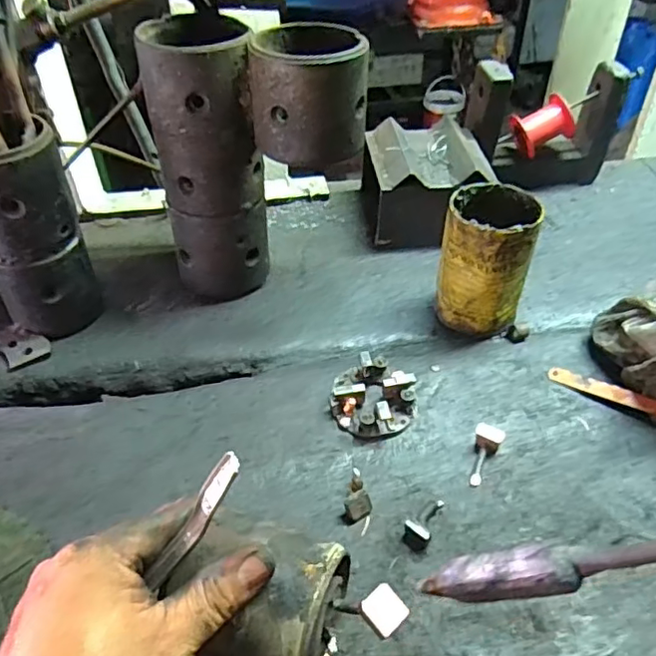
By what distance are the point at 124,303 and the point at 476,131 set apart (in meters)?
0.42

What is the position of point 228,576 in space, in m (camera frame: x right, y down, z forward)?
(-0.049, 0.122, 0.290)

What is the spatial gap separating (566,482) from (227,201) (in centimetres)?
35.2

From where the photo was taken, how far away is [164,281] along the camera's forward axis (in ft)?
1.99

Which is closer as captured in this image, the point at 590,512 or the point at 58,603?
the point at 58,603

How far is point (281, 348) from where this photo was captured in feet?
1.77

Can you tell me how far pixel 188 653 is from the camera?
0.27 m

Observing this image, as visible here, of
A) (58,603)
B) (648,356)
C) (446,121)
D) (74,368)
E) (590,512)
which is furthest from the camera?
(446,121)

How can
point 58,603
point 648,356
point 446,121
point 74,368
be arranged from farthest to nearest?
point 446,121, point 74,368, point 648,356, point 58,603

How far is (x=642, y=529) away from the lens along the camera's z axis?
403mm

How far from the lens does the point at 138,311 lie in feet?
1.88

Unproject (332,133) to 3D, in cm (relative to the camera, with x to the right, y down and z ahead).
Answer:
(0.3, -14.9, 45.1)

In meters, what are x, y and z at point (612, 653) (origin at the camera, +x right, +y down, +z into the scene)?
(0.166, 0.190, 0.345)

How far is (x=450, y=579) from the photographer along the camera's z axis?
1.014 ft

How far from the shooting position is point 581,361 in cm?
51.8

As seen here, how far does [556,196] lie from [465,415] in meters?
0.37

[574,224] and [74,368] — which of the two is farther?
[574,224]

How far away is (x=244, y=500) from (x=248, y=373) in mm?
126

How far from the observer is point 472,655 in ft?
1.14

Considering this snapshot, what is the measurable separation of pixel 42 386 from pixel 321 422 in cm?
25.0

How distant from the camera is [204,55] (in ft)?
1.40

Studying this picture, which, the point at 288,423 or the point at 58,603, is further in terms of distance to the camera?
the point at 288,423

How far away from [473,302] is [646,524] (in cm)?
21.1
